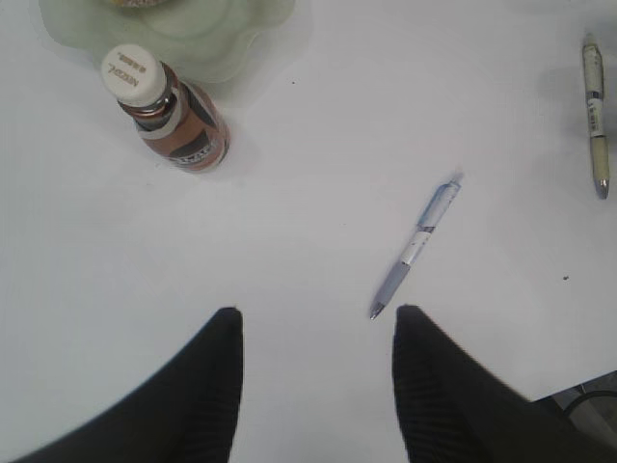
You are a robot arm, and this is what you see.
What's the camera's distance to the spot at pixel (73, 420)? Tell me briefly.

41 centimetres, roughly.

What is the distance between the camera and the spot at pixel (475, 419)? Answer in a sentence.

It's about 7 centimetres away.

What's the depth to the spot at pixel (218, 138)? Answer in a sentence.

It's about 37 centimetres away.

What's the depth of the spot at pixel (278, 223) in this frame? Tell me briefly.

Roughly 42 centimetres.

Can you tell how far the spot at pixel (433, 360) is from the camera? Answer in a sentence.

The camera is 9 centimetres from the spot at pixel (433, 360).

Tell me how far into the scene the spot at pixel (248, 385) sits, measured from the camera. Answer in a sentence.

Its depth is about 41 centimetres.

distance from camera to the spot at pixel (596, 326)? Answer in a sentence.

It's roughly 41 centimetres from the lens.

